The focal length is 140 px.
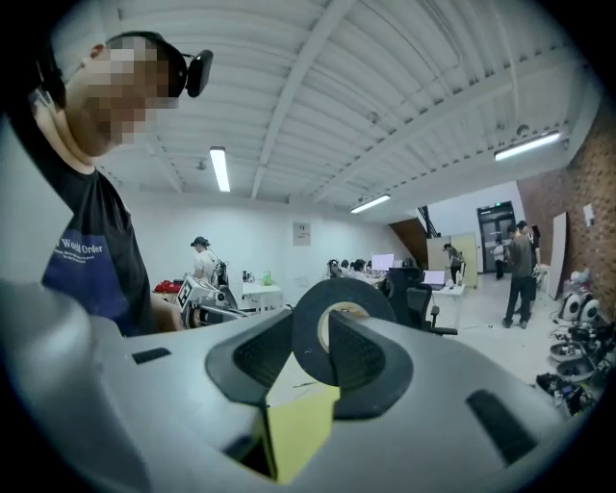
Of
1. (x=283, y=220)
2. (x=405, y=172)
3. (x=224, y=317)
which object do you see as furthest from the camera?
(x=283, y=220)

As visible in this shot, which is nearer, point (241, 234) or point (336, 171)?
point (336, 171)

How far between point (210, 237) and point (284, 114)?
2840 mm

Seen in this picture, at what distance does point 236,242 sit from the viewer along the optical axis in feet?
10.231

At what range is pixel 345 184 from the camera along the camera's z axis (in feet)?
10.571

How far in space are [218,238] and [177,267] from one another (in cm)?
112.3

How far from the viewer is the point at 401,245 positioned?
230.08 inches

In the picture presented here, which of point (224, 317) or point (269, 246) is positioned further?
point (269, 246)

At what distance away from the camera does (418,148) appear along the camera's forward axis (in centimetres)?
181.4

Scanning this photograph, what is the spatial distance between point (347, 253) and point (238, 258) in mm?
3045

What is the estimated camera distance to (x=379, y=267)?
123.70 inches

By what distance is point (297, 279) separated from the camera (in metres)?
3.553

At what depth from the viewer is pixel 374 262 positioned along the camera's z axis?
3.322 metres

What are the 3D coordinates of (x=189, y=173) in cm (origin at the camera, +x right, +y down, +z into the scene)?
(-247.0, -143.7, 231.8)

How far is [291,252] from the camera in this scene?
355.9 centimetres

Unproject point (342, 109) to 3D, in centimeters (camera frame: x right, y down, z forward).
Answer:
(38.6, -158.5, 133.3)

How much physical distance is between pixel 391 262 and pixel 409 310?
6.642ft

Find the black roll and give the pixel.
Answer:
(306,336)
